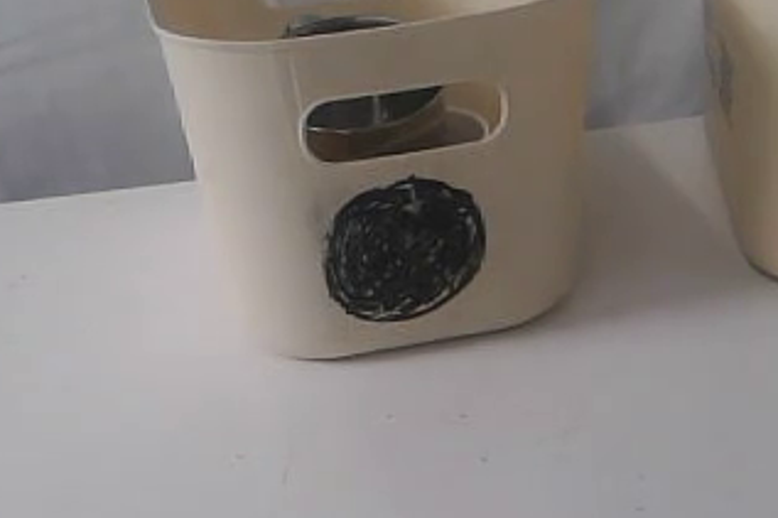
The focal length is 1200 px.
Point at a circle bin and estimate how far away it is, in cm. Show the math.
Location: (381, 249)
Opposite edges: (191, 148), (584, 93)
Size in pixels = sqrt((584 - 191)^2 + (148 - 93)^2) = 397 px
True size: about 15.8 cm
Depth = focal length * true size / size in pixels = 1200 * 15.8 / 397 = 47.8 cm
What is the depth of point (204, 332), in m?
0.561
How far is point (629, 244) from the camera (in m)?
0.595
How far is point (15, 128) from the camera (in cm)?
76.4
